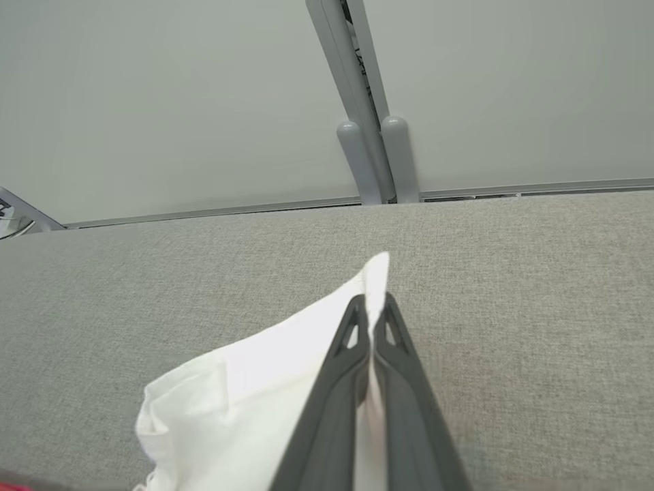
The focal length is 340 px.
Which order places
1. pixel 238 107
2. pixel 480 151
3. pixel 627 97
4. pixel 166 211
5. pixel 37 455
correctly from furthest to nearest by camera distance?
pixel 166 211, pixel 238 107, pixel 480 151, pixel 627 97, pixel 37 455

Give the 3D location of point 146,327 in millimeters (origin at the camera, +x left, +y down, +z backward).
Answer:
(122, 56, -238)

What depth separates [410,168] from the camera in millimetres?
524

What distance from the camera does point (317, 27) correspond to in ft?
1.367

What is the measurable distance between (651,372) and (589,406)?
0.031 m

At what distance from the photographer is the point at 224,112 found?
0.549 metres

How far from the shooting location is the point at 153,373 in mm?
208

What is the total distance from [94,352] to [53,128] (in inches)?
24.61

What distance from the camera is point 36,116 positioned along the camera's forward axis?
0.664 meters

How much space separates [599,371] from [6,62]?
83.7 cm

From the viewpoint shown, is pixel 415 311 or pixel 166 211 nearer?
pixel 415 311

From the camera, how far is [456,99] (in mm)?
431

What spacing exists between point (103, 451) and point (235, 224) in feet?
0.576

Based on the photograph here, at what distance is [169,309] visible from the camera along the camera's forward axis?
24.2cm

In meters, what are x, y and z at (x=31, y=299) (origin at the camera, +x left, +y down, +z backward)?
(0.270, 0.050, -0.326)

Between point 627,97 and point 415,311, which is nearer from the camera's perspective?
point 415,311

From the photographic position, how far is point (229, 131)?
1.895 ft
